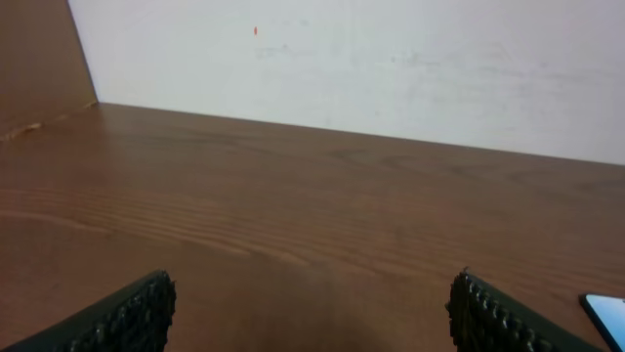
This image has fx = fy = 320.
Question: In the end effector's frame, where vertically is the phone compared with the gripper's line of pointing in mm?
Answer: Down: 166 mm

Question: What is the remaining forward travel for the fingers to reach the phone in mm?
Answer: 139 mm

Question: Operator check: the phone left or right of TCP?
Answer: Right

